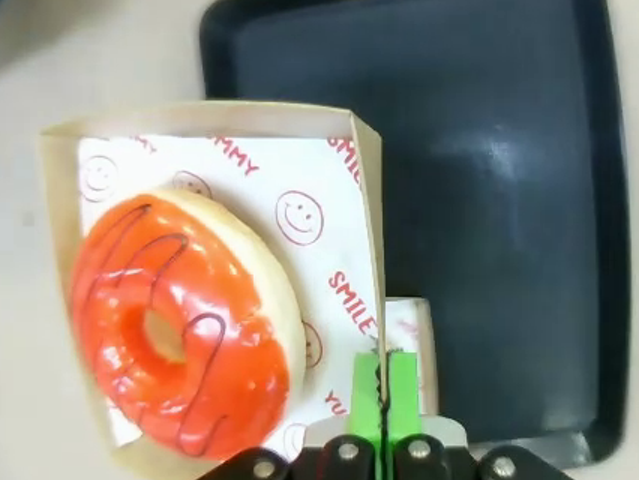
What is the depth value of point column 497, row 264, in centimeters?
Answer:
37.6cm.
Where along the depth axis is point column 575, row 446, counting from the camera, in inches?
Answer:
15.1in.
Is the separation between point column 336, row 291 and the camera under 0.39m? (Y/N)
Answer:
Y.
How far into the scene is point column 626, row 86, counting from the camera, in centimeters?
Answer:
33.1cm.
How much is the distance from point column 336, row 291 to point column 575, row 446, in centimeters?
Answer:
32.5cm.
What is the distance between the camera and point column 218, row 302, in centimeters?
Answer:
15.5cm.
